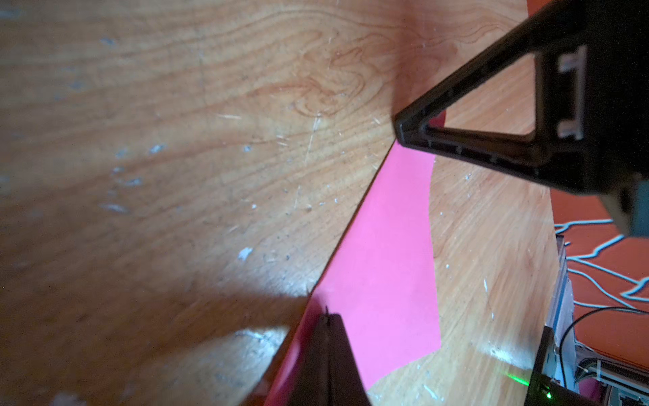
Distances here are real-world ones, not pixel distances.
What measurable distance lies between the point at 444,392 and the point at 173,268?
0.190 m

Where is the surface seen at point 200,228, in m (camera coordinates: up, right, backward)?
(-0.009, -0.039, -0.070)

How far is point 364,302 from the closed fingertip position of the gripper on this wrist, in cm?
2.5

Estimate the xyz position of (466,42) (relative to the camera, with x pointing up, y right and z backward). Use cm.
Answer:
(12.4, 12.0, -19.3)

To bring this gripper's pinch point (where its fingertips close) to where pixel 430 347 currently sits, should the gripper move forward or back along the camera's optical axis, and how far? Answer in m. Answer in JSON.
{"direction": "forward", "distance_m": 0.053}

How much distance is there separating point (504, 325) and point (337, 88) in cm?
27.8

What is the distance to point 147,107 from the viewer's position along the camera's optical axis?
0.208ft

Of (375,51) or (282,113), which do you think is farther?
(375,51)

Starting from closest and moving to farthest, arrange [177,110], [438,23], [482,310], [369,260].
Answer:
[177,110]
[369,260]
[438,23]
[482,310]

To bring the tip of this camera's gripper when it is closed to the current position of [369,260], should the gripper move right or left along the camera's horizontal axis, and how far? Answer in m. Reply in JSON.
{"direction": "right", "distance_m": 0.022}

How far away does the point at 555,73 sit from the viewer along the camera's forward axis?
0.085m

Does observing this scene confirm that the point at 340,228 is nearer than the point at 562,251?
Yes

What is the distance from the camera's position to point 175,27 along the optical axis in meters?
0.068

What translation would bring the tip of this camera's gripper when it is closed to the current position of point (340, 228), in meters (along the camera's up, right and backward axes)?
(0.037, 0.006, -0.009)

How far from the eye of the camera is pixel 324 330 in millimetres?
82

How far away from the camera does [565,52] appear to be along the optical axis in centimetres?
8.0

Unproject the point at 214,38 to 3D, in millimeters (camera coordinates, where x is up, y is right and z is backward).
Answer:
(49, -37, -74)

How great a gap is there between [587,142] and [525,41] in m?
0.042

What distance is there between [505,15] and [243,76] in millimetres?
331

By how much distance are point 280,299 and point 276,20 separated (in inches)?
3.93

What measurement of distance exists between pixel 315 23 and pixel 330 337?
11.8 cm

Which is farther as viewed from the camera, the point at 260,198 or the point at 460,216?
the point at 460,216

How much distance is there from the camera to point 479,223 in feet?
0.659

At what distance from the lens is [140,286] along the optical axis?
61 millimetres

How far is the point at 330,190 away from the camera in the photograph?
0.101m

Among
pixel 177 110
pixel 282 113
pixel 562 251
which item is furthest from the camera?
pixel 562 251

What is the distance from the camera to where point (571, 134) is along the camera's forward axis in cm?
8.8
